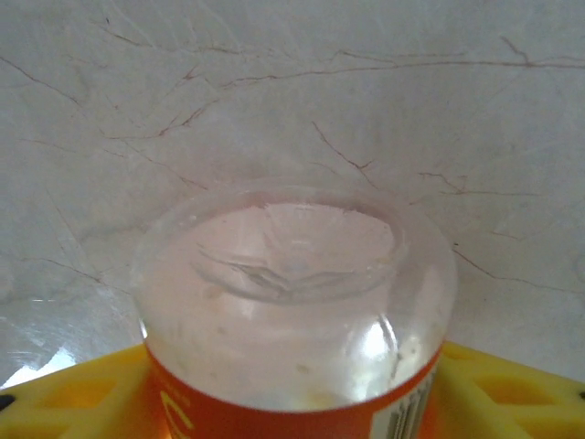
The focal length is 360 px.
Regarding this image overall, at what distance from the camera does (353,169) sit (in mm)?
90

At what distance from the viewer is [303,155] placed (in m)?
0.092

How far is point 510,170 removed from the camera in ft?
0.262

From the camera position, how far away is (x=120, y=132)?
104mm

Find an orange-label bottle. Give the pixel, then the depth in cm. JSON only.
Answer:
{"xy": [292, 293], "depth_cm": 9.1}

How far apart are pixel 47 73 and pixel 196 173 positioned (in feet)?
0.169

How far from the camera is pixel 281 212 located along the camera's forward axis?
0.328 feet

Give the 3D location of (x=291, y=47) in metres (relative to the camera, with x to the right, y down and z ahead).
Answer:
(0.001, -0.039, 0.081)

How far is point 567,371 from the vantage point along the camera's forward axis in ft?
0.321

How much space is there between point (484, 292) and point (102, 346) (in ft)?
0.491

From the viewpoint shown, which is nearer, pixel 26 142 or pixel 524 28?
pixel 524 28

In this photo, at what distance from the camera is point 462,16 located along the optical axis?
0.070 metres

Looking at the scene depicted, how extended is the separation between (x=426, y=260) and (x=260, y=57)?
0.065 metres

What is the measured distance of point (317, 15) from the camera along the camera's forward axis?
77mm

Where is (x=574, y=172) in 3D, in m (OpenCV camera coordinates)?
(0.061, -0.010, 0.076)

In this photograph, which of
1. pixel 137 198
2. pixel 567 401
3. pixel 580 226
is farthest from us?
pixel 137 198

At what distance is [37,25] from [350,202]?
97 millimetres

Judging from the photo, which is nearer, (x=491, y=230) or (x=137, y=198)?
(x=491, y=230)
